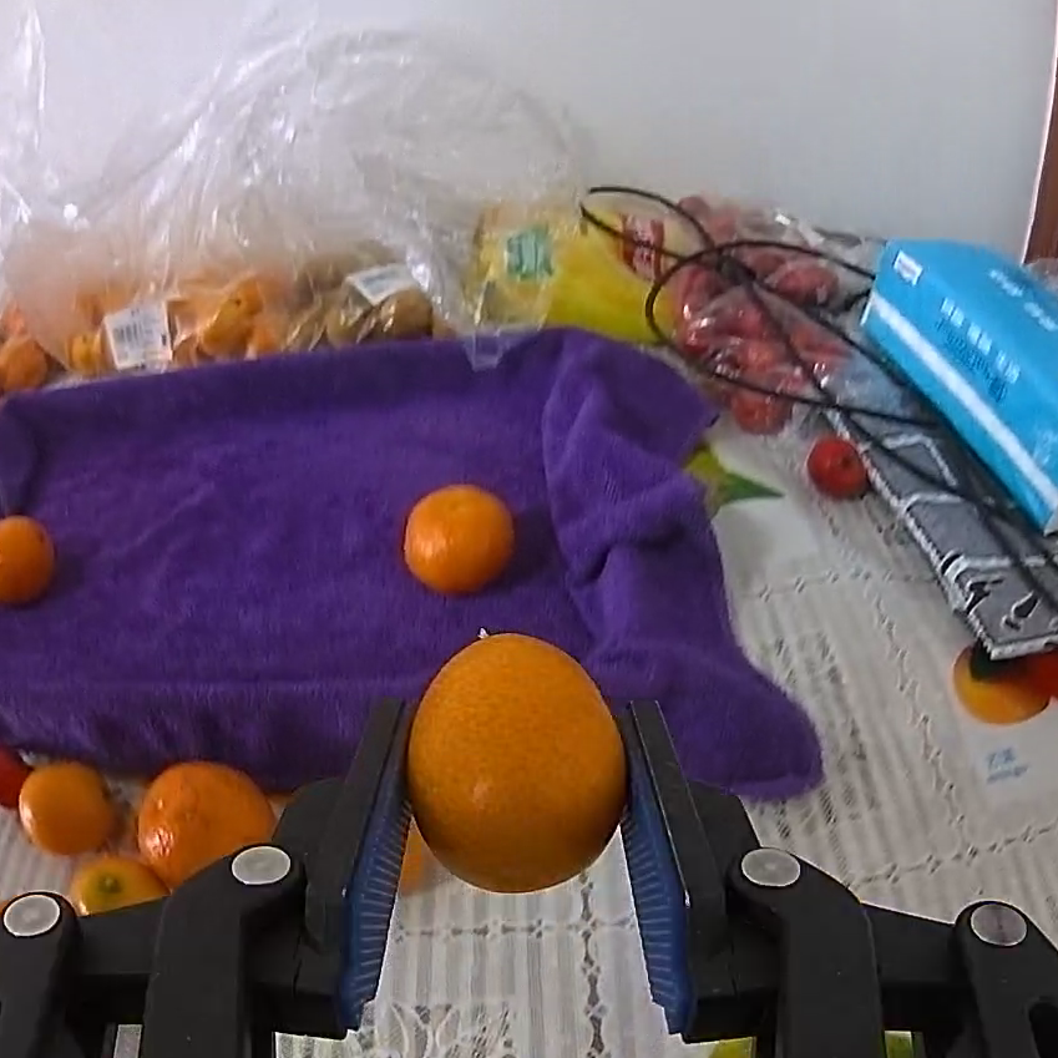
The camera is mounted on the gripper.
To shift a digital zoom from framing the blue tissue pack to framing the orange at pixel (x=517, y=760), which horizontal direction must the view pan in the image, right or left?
left
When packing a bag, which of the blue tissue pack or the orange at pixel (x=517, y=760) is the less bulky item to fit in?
the orange
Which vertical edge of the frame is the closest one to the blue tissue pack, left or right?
right
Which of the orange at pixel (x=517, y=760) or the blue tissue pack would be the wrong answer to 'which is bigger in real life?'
the orange
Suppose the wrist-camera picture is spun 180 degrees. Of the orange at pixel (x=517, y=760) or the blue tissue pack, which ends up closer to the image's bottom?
the blue tissue pack
